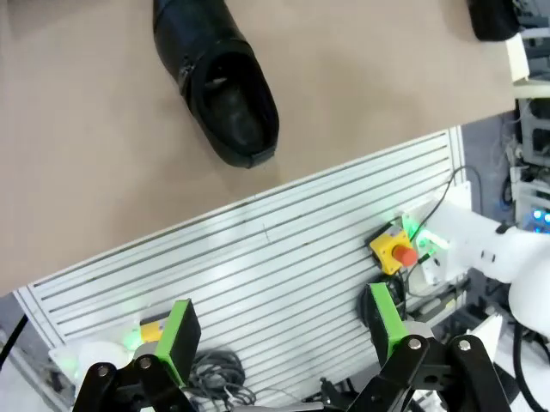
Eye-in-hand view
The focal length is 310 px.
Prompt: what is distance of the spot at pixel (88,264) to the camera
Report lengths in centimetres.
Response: ~48.7 cm

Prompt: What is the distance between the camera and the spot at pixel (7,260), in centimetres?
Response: ~31.5 cm

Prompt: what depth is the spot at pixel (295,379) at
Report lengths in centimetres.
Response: ~71.3 cm

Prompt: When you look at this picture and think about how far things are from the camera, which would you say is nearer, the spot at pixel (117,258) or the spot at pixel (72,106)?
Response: the spot at pixel (72,106)

